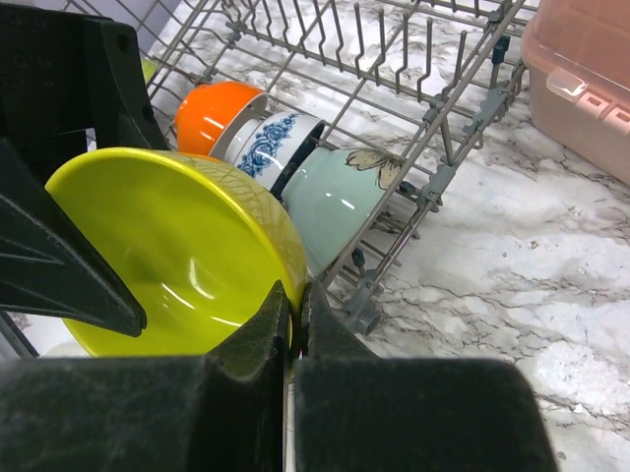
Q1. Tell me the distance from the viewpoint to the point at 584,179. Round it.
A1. approx. 13 inches

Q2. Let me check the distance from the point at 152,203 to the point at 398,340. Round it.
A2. approx. 11 inches

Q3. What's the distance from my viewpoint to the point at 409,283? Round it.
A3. approx. 15 inches

